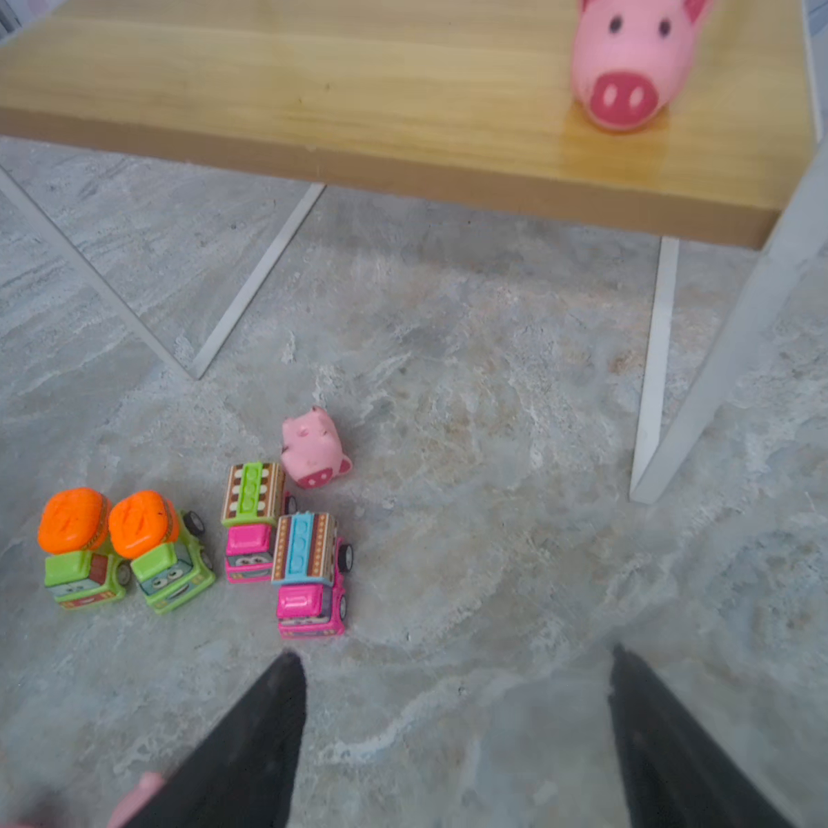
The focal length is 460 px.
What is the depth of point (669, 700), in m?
0.076
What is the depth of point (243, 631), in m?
0.227
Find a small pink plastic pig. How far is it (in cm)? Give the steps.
Position in the image: (633, 58)
Endpoints: (572, 65), (691, 65)
Size in the image = 691 - 572 = 119 px
Physical size: about 2.9 cm
Depth = focal length * physical size / size in the image = 460 * 2.9 / 119 = 11.2 cm
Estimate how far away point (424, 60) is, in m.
0.153
